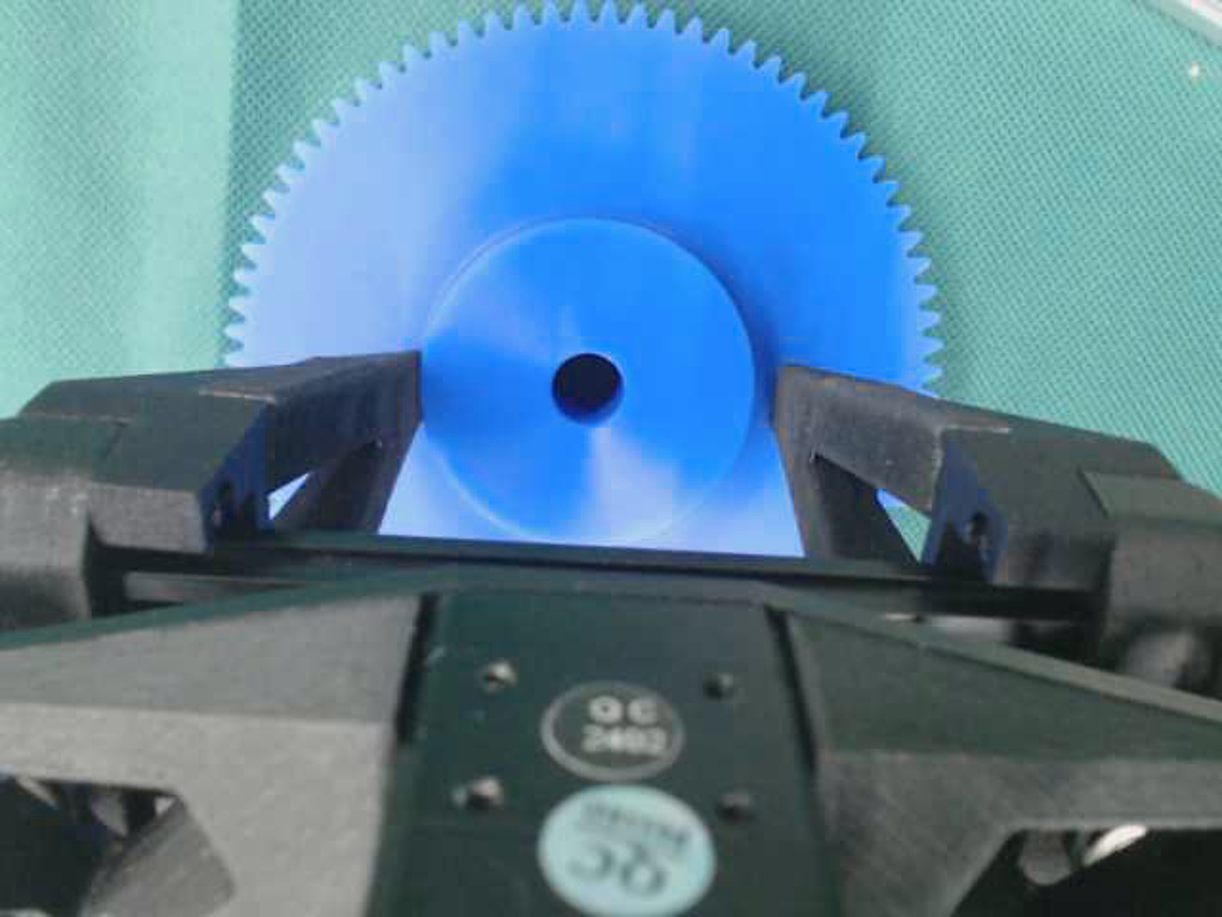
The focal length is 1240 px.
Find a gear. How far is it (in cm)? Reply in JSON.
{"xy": [608, 220], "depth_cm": 19.3}
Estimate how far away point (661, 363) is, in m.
0.196
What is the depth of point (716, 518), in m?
0.206
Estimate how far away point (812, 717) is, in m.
0.088
